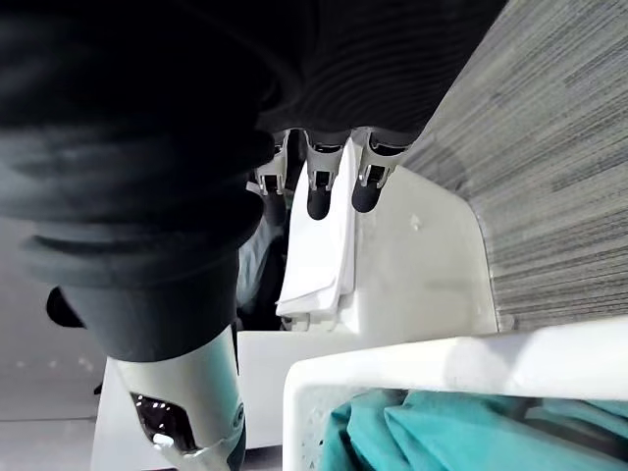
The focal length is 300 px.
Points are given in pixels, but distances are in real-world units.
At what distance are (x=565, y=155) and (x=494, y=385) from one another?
2.218 ft

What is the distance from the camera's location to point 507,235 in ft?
2.242

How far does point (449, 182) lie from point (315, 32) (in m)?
0.917

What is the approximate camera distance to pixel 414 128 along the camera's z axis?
8.4cm

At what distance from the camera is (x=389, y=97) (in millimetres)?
68

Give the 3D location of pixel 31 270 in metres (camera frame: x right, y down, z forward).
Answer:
(-0.046, 0.004, 0.049)

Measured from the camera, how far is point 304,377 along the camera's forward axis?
25.8 centimetres

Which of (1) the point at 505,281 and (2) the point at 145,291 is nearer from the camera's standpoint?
(2) the point at 145,291

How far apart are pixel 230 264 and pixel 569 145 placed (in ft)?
2.541

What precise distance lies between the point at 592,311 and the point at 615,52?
0.472 metres

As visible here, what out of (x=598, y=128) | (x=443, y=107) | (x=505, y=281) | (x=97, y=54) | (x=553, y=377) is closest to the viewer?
(x=97, y=54)

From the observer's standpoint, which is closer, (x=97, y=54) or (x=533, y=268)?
(x=97, y=54)

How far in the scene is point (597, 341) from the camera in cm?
10.2

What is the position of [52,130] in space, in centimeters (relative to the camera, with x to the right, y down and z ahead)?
(-3.2, -1.5, 3.7)

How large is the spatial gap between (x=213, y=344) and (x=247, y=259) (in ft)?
3.474

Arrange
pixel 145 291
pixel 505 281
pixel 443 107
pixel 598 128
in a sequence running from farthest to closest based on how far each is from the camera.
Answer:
pixel 443 107
pixel 505 281
pixel 598 128
pixel 145 291

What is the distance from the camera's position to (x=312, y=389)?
0.252 m

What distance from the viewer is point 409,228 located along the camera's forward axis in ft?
2.182

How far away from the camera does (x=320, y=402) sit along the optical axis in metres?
0.249

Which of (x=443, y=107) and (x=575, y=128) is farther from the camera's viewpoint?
(x=443, y=107)

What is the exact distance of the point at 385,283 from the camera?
592 millimetres

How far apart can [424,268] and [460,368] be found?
54.6 centimetres

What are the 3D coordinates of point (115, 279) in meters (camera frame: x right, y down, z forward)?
(-0.033, 0.005, 0.051)
